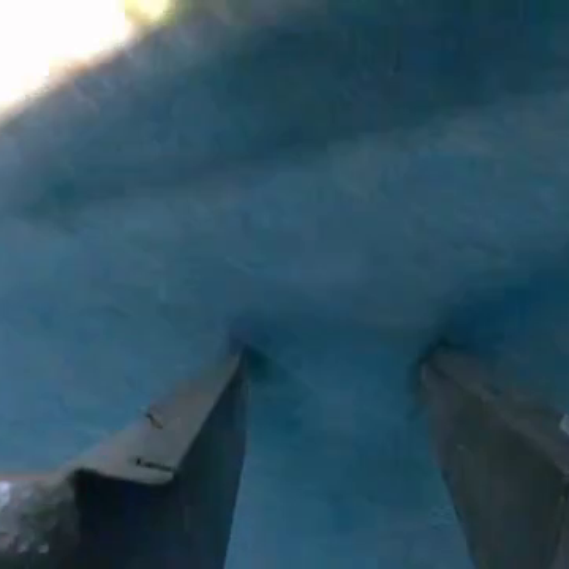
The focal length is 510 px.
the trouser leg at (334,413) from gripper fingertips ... 13 millimetres.
